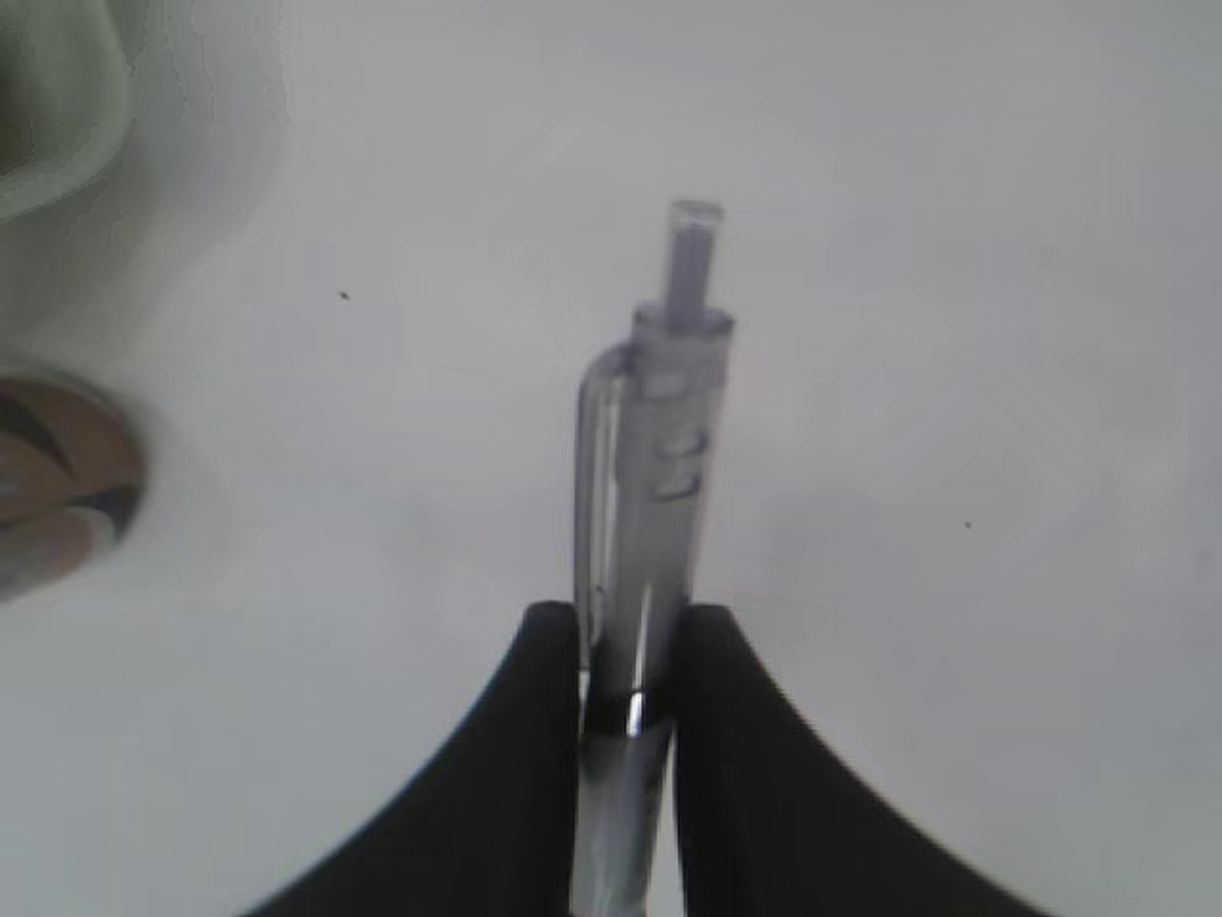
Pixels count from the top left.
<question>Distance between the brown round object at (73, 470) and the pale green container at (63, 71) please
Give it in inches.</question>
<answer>around 4.3 inches</answer>
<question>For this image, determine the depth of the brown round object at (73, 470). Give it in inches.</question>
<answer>around 9.6 inches</answer>
